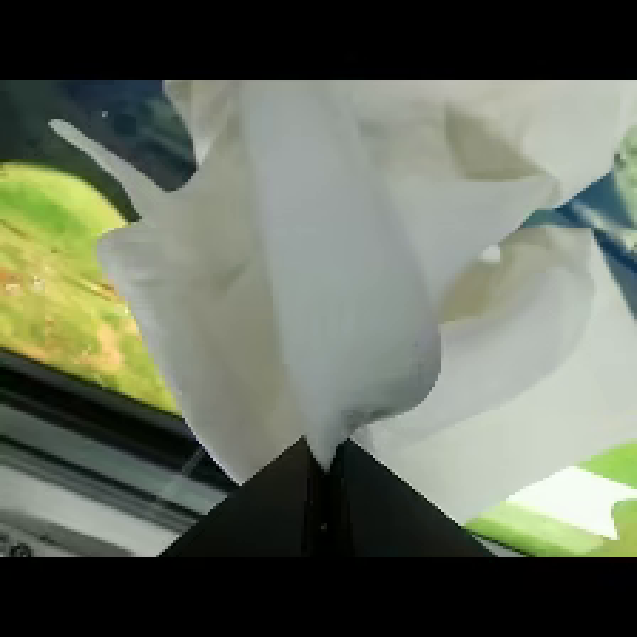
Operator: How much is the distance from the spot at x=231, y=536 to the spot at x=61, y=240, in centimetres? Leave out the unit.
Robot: 38.6
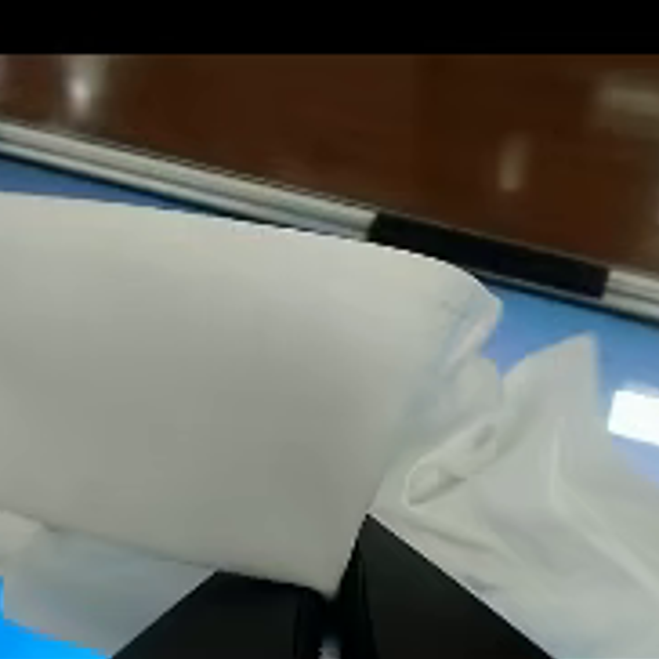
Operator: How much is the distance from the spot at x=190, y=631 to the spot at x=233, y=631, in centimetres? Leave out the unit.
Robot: 0.6
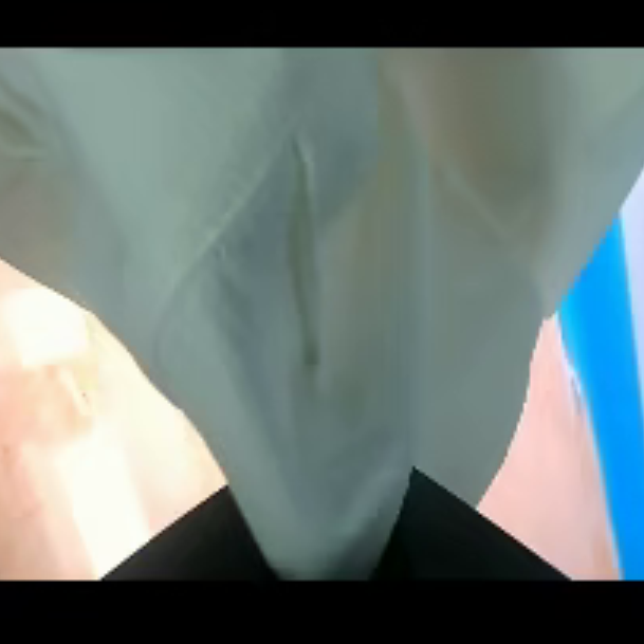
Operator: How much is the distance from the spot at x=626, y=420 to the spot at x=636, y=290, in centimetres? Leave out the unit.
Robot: 7.2
